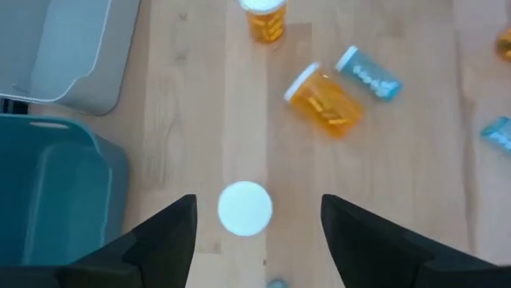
On screen, is the white-capped orange bottle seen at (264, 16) positioned down or up compared with the white cap seen at (245, 209)?
=> up
Would you say the white-capped orange bottle is to the left of my fingertips?
=> no
Say the robot moves its gripper 8 cm forward in the direction it's pointing. Would the fingertips end up short of where they'd be level with the white cap seen at (245, 209)?
=> yes
